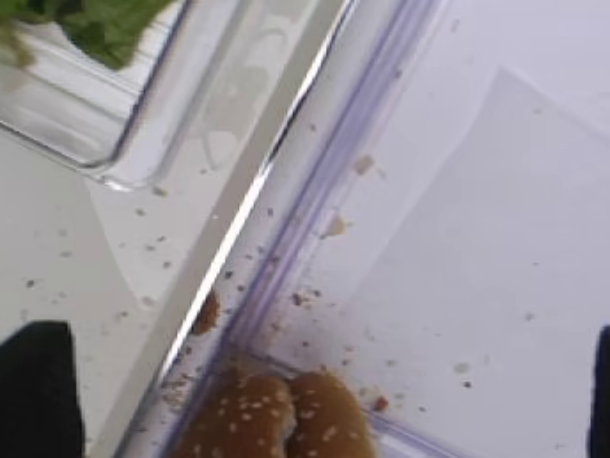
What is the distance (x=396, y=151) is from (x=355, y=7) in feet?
0.160

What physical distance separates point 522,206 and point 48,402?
204 mm

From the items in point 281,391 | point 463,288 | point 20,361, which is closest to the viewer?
point 20,361

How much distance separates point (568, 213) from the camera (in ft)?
0.931

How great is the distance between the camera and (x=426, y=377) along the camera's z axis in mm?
301

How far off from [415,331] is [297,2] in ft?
0.383

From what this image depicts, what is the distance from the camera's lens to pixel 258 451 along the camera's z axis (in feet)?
0.753

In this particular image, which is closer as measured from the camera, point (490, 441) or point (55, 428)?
point (55, 428)

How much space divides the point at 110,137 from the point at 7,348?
18.2 cm

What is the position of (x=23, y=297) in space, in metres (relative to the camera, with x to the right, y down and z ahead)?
(-0.094, 0.022, 0.299)

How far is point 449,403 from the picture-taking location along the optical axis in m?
0.303

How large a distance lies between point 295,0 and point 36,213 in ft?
0.364

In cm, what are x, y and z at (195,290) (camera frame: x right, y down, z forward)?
(-3.6, 2.0, 29.4)

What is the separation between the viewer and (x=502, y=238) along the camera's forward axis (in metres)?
0.287

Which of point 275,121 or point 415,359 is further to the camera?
point 415,359

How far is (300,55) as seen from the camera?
0.272 meters

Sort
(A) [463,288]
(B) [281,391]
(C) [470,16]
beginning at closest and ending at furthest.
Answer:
1. (B) [281,391]
2. (C) [470,16]
3. (A) [463,288]

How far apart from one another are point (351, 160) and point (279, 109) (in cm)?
2.9

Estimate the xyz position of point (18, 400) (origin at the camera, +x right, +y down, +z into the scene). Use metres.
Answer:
(-0.032, 0.019, 0.102)

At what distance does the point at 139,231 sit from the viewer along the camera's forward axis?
0.292 meters

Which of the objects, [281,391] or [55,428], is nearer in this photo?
[55,428]

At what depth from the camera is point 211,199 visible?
28.7 centimetres

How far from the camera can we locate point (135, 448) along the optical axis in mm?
312
